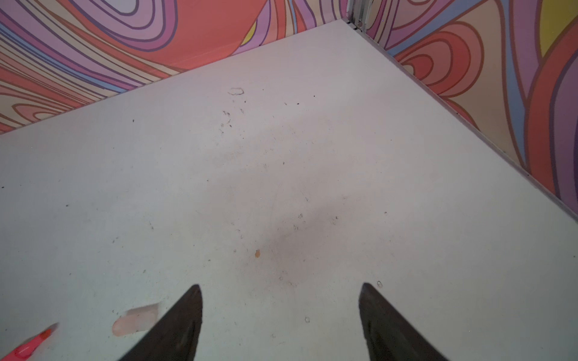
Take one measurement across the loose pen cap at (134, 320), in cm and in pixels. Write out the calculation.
Physical size ≈ 4.6 cm
Edge pixels: (112, 326), (159, 314)
Size in the image = sqrt((159 - 112)^2 + (326 - 314)^2) = 49 px
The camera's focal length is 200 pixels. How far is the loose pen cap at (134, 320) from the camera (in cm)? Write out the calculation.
Distance = focal length * physical size / size in the image = 200 * 4.6 / 49 = 18.8 cm
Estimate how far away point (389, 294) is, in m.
0.194
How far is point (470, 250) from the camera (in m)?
0.204
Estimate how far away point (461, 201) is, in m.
0.228
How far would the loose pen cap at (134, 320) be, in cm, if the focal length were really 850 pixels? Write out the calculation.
Distance = focal length * physical size / size in the image = 850 * 4.6 / 49 = 79.8 cm
